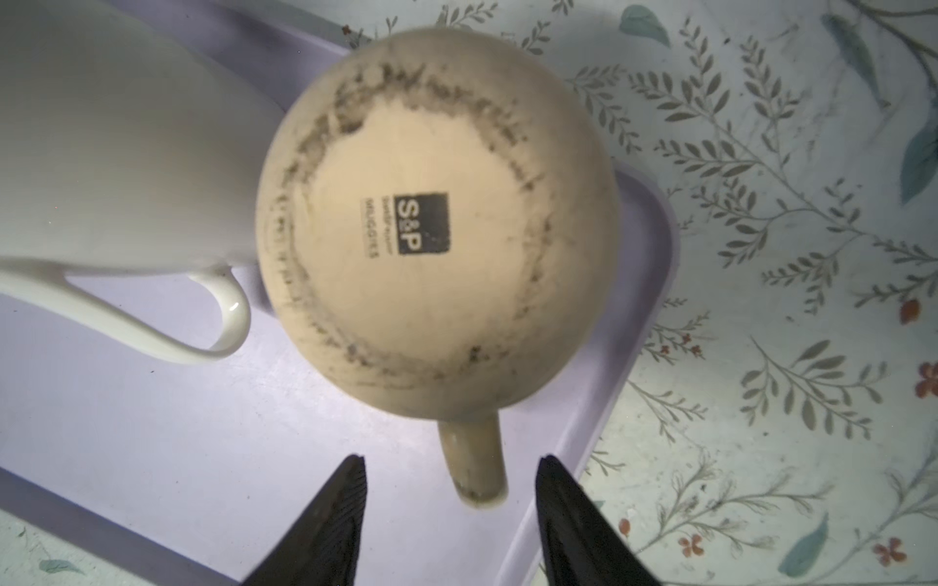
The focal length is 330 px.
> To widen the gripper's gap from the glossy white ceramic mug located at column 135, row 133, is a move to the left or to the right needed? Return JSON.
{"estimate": "right"}
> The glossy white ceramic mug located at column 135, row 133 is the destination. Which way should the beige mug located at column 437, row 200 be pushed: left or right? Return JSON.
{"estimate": "left"}
